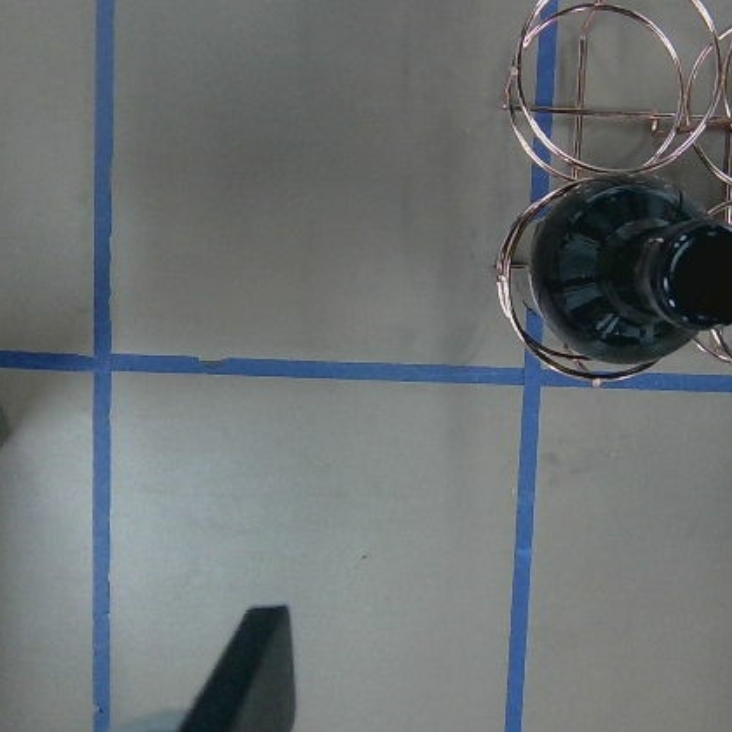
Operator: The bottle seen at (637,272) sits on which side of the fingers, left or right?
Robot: Easy: right.
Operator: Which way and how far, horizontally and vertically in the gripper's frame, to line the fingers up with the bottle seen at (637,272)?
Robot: The gripper should go 35 mm to the right and 66 mm up.
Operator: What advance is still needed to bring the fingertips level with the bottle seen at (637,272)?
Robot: 78 mm from the fingertips.
